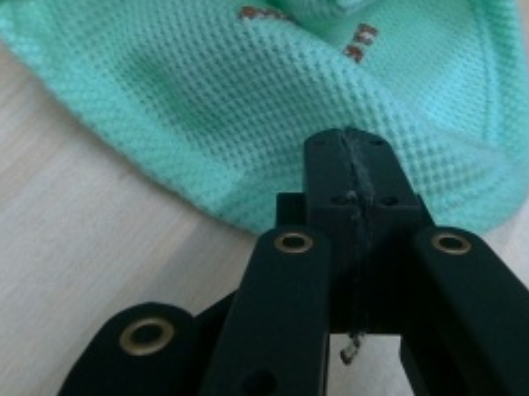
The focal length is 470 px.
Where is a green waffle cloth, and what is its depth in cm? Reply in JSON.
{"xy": [247, 35], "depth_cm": 9.5}
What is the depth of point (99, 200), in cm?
11.9
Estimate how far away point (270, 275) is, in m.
0.064
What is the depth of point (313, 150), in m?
0.091
